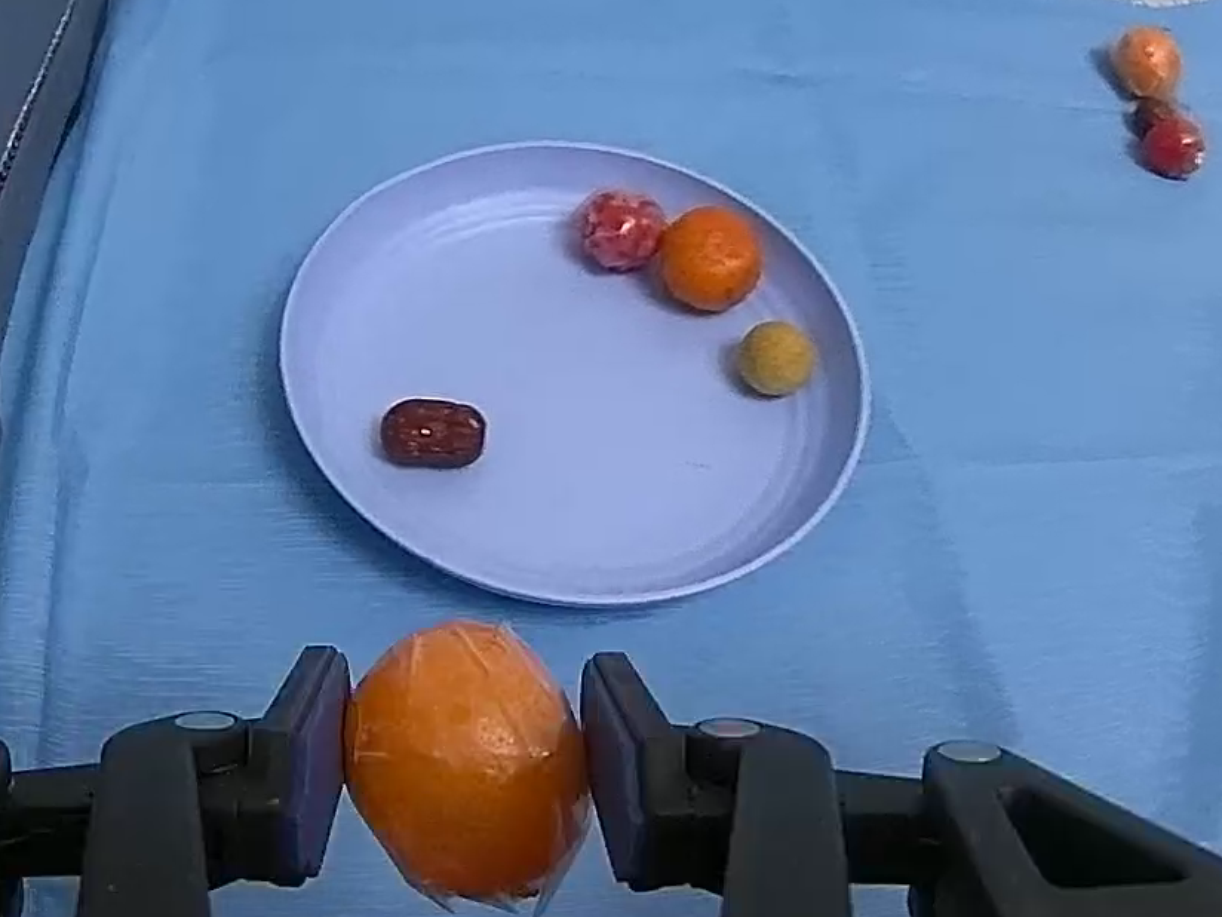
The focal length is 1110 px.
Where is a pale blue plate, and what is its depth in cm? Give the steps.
Pixel: (632, 478)
Edges: (282, 374), (865, 374)
Size in pixels = 865 - 282 = 583 px
True size ≈ 19.8 cm
Depth = focal length · true size / size in pixels = 1110 · 19.8 / 583 = 37.7 cm
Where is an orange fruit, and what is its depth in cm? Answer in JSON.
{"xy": [467, 760], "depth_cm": 12.6}
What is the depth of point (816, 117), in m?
0.482
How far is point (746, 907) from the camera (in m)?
0.071
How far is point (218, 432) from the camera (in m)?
0.364
